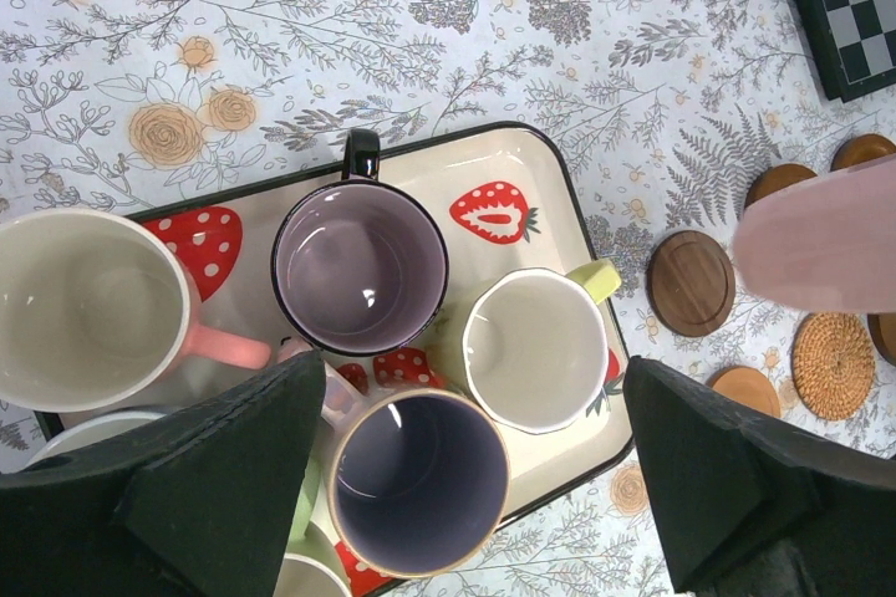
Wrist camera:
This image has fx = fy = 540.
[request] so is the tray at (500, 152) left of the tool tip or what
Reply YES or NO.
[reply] NO
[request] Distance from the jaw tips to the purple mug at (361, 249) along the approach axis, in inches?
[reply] 6.8 in
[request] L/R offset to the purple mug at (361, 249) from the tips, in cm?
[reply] Left by 7.8 cm
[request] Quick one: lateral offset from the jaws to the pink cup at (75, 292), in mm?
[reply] Left by 219 mm
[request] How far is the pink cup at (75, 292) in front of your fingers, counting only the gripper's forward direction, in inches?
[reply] 4.2 in
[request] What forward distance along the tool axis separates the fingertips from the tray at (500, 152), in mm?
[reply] 256 mm
